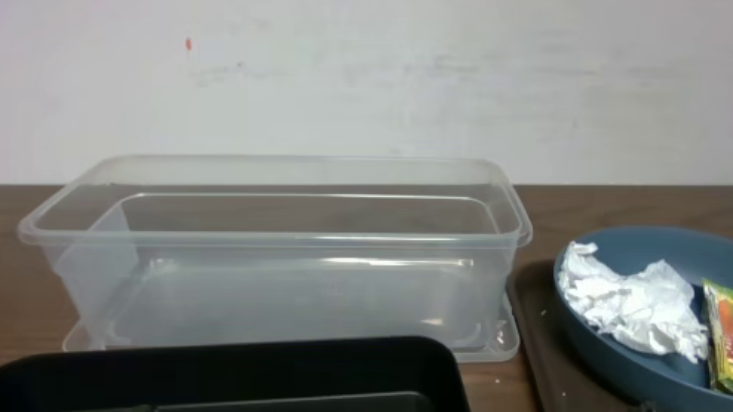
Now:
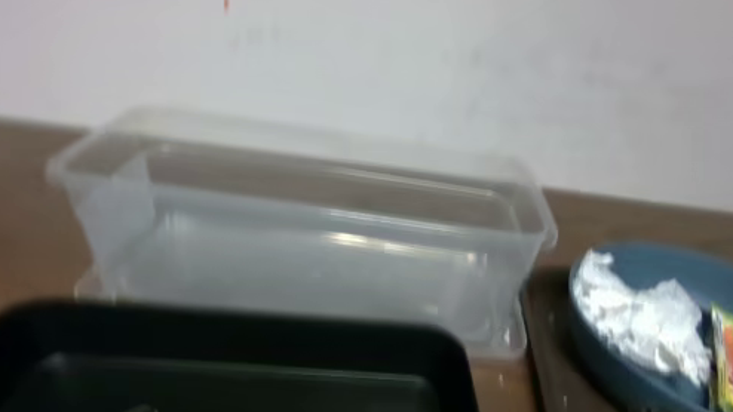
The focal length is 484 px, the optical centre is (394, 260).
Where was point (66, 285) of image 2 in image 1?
[54, 342]
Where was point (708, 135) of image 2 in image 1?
[681, 112]
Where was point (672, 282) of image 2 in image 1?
[661, 262]
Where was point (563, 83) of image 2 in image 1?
[529, 80]
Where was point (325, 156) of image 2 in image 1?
[299, 181]
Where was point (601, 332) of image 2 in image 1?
[591, 322]
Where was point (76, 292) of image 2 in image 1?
[64, 347]
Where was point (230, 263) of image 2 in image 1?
[214, 299]
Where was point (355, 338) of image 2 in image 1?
[345, 359]
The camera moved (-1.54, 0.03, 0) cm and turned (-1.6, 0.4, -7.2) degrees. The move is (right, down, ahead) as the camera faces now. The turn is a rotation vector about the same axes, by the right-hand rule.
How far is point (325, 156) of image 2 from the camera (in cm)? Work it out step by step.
Match in image 1: (299, 181)
Lens distortion: small
With the camera's turn undone = (299, 181) rotated by (1.6, -0.4, 7.2) degrees = (307, 155)
Parallax in x = 307 - 325 = -18 px
Pixels from centre = 307 - 394 = -87 px
Depth = (focal length * move right - pixels from centre * move ahead) / parallax = (484 * (-1.54) - (-87) * 0) / (-18) = (-745.36 - 0) / (-18) = -745.36 / (-18) = 41.4 cm
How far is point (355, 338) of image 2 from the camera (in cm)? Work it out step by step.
Match in image 1: (345, 359)
Lens distortion: small
With the camera's turn undone = (345, 359) rotated by (1.6, -0.4, 7.2) degrees = (331, 338)
Parallax in x = 331 - 355 = -24 px
Pixels from centre = 331 - 394 = -63 px
Depth = (focal length * move right - pixels from centre * move ahead) / parallax = (484 * (-1.54) - (-63) * 0) / (-24) = (-745.36 - 0) / (-24) = -745.36 / (-24) = 31.1 cm
